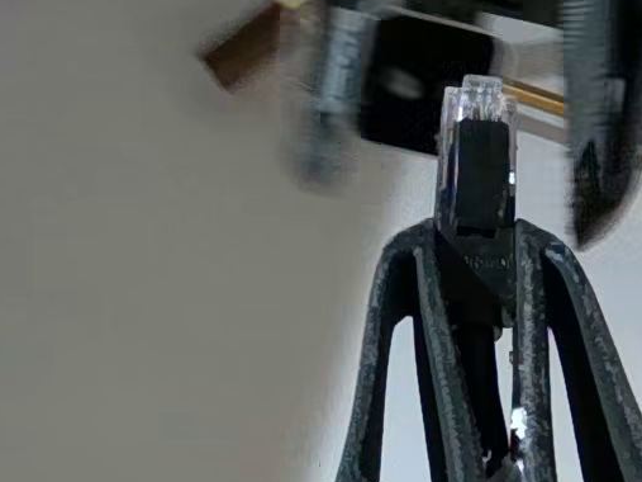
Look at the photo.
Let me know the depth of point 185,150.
53.8 cm

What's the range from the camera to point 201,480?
43.1 cm

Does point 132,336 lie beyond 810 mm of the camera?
No

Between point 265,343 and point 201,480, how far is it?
8.7 cm

